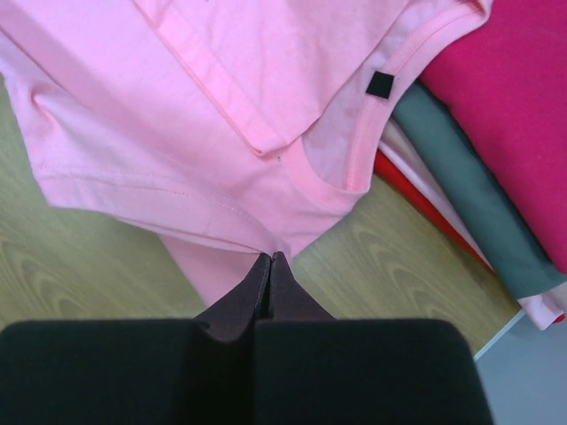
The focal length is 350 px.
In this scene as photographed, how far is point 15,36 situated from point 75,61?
45 millimetres

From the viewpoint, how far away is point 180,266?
27.3cm

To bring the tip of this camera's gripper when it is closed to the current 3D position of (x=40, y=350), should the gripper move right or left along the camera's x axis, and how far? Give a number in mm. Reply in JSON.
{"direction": "left", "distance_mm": 17}

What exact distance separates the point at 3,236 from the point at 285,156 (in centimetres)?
22.8

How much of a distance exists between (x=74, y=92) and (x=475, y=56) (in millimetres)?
287

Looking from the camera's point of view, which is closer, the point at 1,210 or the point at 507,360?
the point at 1,210

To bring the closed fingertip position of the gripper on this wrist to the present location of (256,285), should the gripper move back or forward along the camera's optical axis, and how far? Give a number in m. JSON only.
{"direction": "back", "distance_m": 0.043}

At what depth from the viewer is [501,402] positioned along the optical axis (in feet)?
0.921

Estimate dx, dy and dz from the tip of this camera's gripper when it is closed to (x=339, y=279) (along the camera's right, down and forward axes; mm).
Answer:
(51, 35, 143)

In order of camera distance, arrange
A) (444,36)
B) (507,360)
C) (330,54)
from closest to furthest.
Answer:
(444,36) → (330,54) → (507,360)

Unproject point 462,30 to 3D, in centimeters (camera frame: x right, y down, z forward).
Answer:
(10.9, -11.4, 21.2)

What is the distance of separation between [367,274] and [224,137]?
164 millimetres

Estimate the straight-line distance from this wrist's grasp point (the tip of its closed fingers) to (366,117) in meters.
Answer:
0.155

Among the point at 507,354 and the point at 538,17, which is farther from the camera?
the point at 507,354

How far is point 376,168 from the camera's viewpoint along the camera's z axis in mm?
285

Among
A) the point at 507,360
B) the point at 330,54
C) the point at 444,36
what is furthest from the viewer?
the point at 507,360

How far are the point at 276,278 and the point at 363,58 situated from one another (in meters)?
0.196

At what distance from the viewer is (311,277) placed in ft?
0.951

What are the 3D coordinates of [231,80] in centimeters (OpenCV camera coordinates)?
(-4.3, -10.8, 27.8)

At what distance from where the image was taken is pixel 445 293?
302mm

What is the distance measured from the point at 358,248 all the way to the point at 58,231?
240 millimetres

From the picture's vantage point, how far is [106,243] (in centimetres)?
27.3

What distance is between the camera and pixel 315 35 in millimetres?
266

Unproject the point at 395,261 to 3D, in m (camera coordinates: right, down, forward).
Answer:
(0.094, 0.040, 0.297)

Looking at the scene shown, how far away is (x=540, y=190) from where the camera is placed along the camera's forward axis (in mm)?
215

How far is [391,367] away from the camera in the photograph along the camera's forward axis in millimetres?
31

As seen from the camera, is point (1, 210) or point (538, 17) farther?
point (1, 210)
